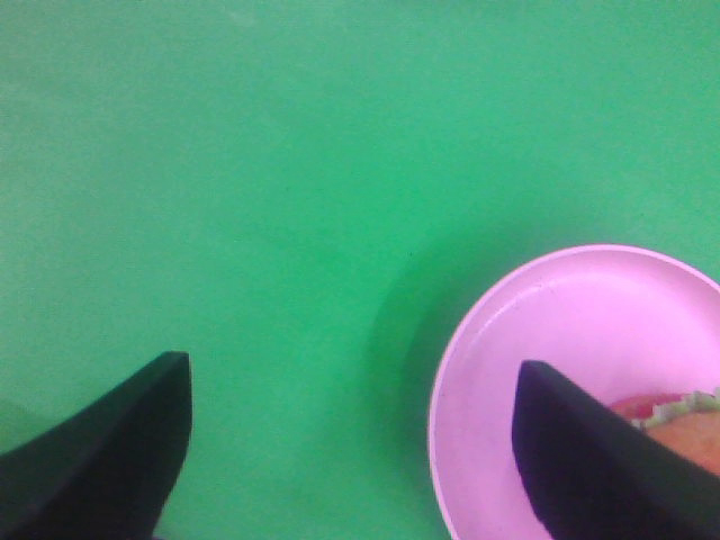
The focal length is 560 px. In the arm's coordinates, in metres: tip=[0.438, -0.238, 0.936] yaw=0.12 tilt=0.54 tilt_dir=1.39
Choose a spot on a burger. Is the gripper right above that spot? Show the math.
Burger: pixel (675, 420)
Spot straight below the gripper: (289, 356)
Error right in the picture ~ 0.171 m
Error up in the picture ~ -0.025 m
Picture right, in the arm's axes = (cos(yaw), sin(yaw)) = (cos(0.12), sin(0.12)) = (0.993, 0.120)
Picture up, in the arm's axes = (-sin(yaw), cos(yaw)) = (-0.120, 0.993)
Move = error right * picture right + error up * picture up = 0.171 * (0.993, 0.120) + (-0.025) * (-0.120, 0.993) = (0.173, -0.004) m
New position = tip + move = (0.438, -0.238) + (0.173, -0.004) = (0.611, -0.242) m
Distance to move = sqrt(0.173**2 + (-0.004)**2) = 0.173 m
Lined up (within 0.02 m)? 0.173 >= 0.02, so no
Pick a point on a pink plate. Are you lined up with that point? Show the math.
Pink plate: pixel (563, 339)
Spot straight below the gripper: (289, 356)
Error right in the picture ~ 0.151 m
Error up in the picture ~ 0.011 m
Picture right, in the arm's axes = (cos(yaw), sin(yaw)) = (cos(0.12), sin(0.12)) = (0.993, 0.120)
Picture up, in the arm's axes = (-sin(yaw), cos(yaw)) = (-0.120, 0.993)
Move = error right * picture right + error up * picture up = 0.151 * (0.993, 0.120) + 0.011 * (-0.120, 0.993) = (0.149, 0.029) m
New position = tip + move = (0.438, -0.238) + (0.149, 0.029) = (0.587, -0.209) m
Distance to move = sqrt(0.149**2 + 0.029**2) = 0.152 m
Lined up (within 0.02 m)? 0.152 >= 0.02, so no
